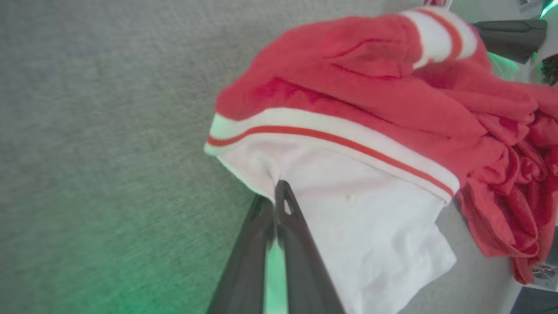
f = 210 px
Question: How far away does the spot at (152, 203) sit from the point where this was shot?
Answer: About 9.1 centimeters.

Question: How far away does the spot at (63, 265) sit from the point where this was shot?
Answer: About 7.7 centimeters.

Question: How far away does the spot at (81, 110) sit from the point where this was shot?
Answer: About 8.6 centimeters.

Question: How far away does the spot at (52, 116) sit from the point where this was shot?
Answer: About 8.1 centimeters.

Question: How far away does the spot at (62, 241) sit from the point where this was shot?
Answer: About 7.7 centimeters.

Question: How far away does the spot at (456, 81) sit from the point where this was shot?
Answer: About 14.8 centimeters.

